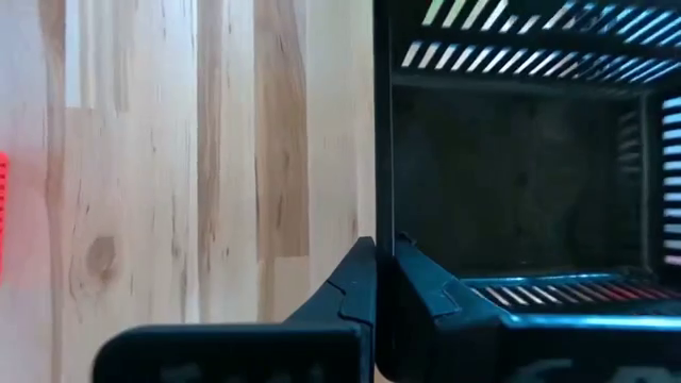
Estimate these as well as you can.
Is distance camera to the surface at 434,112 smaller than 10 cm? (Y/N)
N
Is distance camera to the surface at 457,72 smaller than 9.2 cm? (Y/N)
N
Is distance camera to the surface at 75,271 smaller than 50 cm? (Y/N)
Y
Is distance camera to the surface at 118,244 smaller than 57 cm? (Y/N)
Y
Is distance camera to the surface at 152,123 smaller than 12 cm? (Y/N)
N
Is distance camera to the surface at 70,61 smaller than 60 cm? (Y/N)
Y
